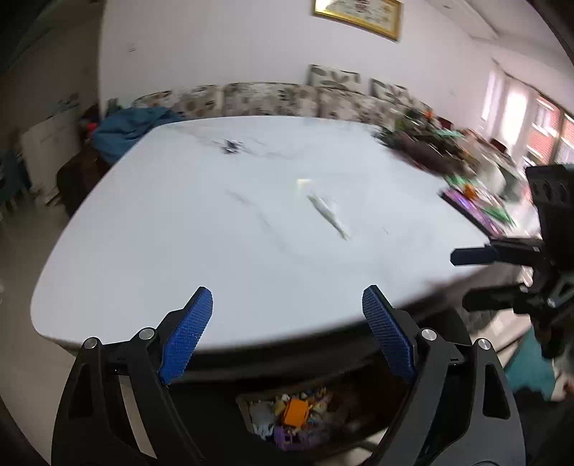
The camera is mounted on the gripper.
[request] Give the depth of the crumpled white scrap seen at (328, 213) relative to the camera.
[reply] I'd say 0.243 m.
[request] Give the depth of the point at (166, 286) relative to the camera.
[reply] I'd say 0.152 m.
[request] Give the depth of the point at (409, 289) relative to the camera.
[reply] I'd say 0.167 m.
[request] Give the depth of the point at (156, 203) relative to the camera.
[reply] I'd say 0.232 m.
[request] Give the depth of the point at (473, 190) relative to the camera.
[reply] I'd say 0.328 m.
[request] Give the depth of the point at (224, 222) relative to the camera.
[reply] I'd say 0.218 m.
